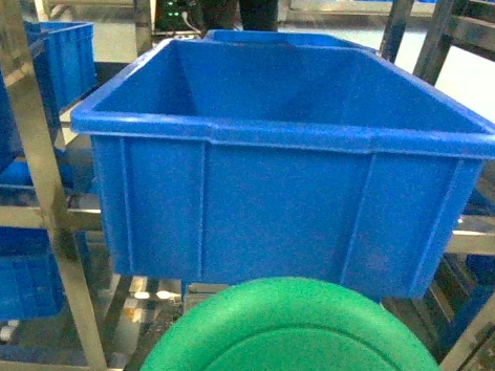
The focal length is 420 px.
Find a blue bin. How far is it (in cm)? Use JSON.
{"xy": [238, 174], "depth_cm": 34.1}
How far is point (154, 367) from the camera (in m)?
0.074
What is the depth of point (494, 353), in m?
0.790
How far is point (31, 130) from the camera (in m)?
0.472
